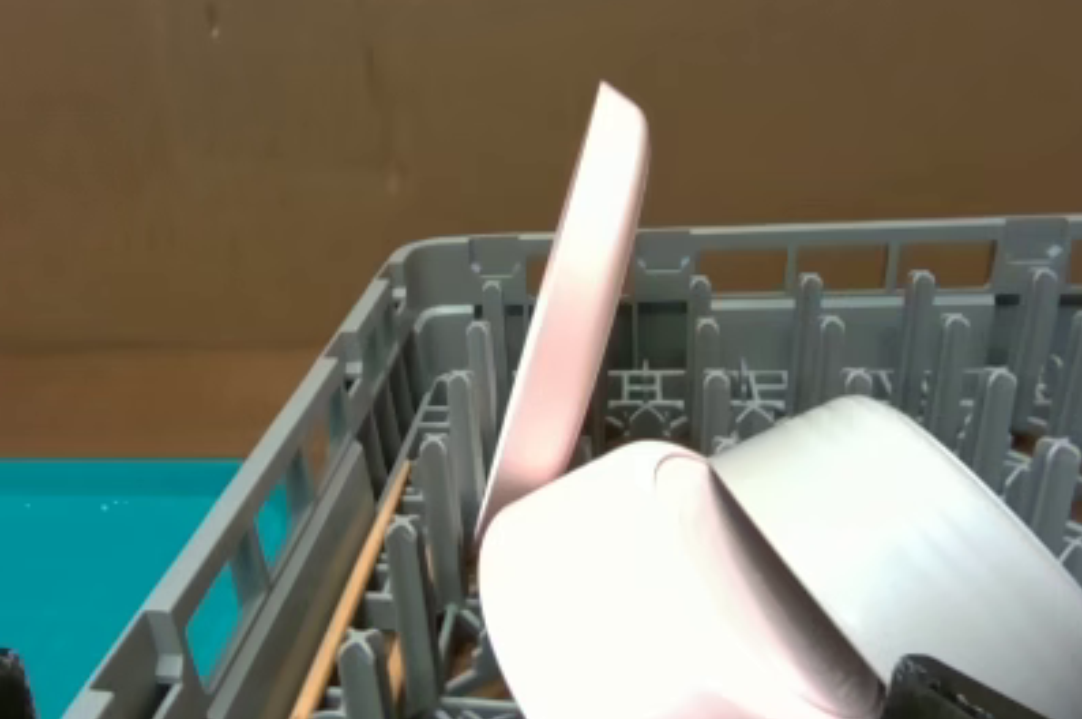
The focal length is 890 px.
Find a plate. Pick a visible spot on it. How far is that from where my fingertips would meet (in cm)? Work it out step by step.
Where the fingertips would meet: at (450, 703), depth ~ 9.5 cm
Plate: at (576, 300), depth ~ 26.9 cm
Ahead = object depth - fingertip depth = 26.9 - 9.5 = 17.4 cm
Right of the fingertips ~ 3.8 cm
Down from the fingertips ~ -5.8 cm
Straight-line distance = sqrt(ahead**2 + right**2 + down**2) = sqrt(17.4**2 + 3.8**2 + (-5.8)**2) = 18.7 cm
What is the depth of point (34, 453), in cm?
55.2
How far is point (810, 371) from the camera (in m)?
0.44
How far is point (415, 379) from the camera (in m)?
0.49
